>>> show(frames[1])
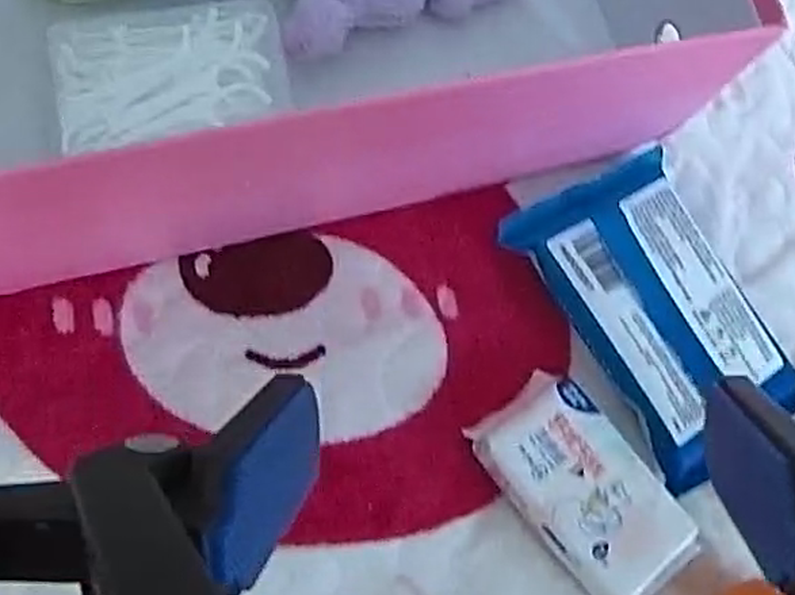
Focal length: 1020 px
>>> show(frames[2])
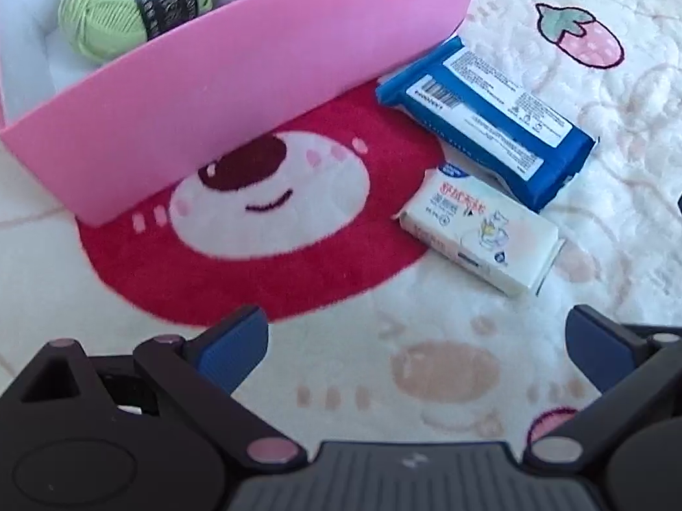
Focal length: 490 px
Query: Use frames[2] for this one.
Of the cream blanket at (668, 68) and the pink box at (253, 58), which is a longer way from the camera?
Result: The cream blanket.
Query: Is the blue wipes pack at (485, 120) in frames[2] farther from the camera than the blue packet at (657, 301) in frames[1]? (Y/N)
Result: N.
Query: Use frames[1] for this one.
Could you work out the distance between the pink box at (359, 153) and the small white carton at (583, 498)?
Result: 14.2 cm.
